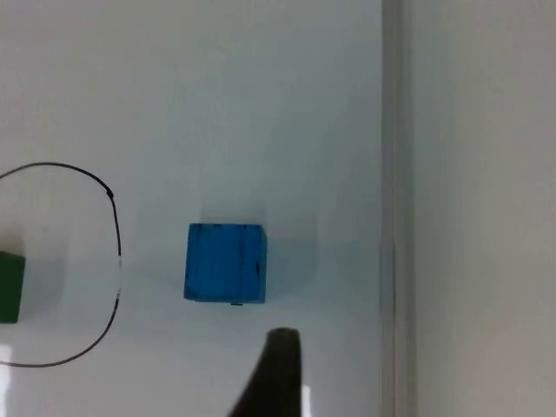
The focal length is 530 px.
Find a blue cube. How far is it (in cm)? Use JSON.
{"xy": [227, 254], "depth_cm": 34.3}
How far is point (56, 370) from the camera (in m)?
0.388
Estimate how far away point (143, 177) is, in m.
0.418
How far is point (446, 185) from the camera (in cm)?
40.4
